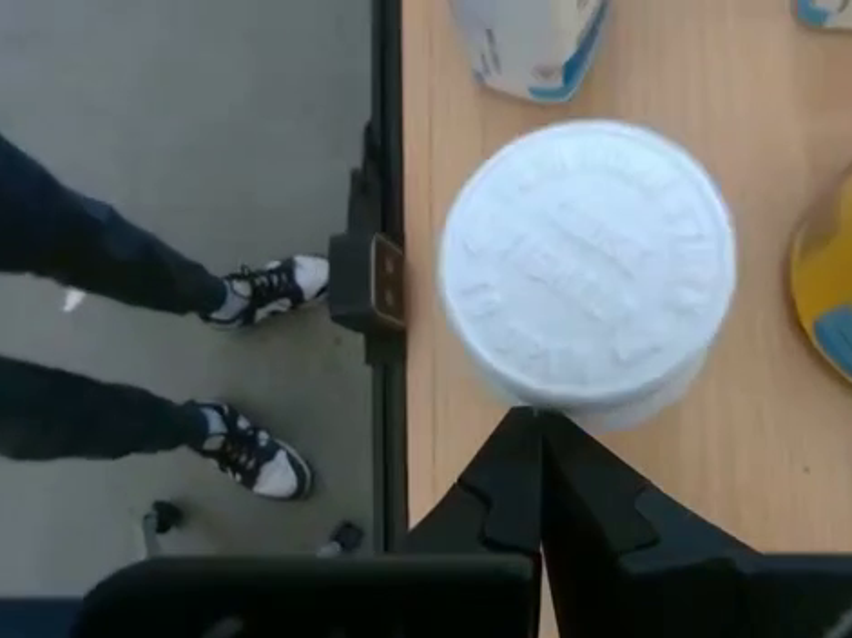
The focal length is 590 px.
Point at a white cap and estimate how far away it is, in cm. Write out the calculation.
Location: (588, 265)
Edge pixels: (535, 404), (637, 127)
Span in the image = sqrt((637 - 535)^2 + (404 - 127)^2) = 295 px
Physical span ≈ 4.4 cm
Distance = focal length * physical span / span in the image = 590 * 4.4 / 295 = 8.8 cm
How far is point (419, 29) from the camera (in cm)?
20.2
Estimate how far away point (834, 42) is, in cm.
17.6
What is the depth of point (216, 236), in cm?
122.7
